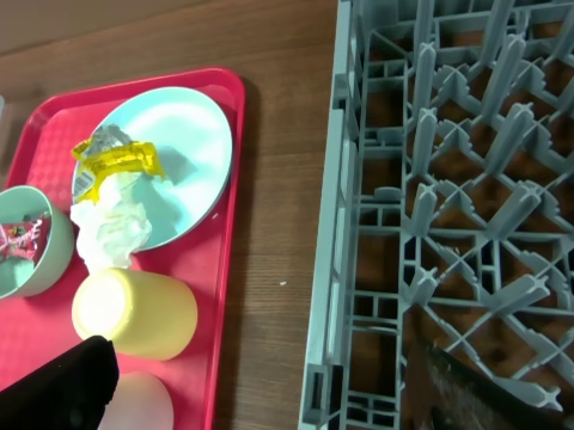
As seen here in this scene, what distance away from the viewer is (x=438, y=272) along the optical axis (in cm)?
29.8

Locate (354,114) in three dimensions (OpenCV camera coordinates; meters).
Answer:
(0.052, -0.079, 0.306)

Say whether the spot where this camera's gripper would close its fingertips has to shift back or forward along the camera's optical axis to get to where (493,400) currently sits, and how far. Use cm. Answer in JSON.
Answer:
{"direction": "back", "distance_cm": 2.9}

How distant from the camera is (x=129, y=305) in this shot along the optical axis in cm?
26.2

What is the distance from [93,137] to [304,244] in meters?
0.226

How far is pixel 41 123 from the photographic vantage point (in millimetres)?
472

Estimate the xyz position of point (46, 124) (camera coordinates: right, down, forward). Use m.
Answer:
(-0.310, -0.117, 0.474)

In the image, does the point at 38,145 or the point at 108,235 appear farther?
the point at 38,145

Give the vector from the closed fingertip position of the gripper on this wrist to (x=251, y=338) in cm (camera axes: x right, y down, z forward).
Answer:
(-2.2, 6.8, 22.6)

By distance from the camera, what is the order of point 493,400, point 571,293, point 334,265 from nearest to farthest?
point 493,400
point 334,265
point 571,293

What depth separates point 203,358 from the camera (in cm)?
32.3

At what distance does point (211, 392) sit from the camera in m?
0.299

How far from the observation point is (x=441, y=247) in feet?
0.966

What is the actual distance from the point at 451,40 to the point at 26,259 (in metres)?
0.481

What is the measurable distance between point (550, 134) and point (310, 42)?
0.788 feet

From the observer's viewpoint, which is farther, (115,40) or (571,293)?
(115,40)

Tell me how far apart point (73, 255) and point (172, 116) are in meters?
0.183

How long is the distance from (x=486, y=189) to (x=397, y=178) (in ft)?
0.217

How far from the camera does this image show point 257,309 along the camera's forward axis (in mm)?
328

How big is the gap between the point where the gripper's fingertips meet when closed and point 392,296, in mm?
220

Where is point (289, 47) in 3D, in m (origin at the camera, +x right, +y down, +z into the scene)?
(0.003, -0.182, 0.419)

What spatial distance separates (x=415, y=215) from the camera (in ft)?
0.900

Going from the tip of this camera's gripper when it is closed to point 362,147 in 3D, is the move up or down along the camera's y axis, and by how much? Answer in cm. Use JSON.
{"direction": "up", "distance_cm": 9.3}

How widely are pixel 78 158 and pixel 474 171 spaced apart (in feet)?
1.154

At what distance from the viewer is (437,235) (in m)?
0.307

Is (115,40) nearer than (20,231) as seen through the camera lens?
No

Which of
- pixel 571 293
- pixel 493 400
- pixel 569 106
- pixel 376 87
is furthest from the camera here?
pixel 376 87
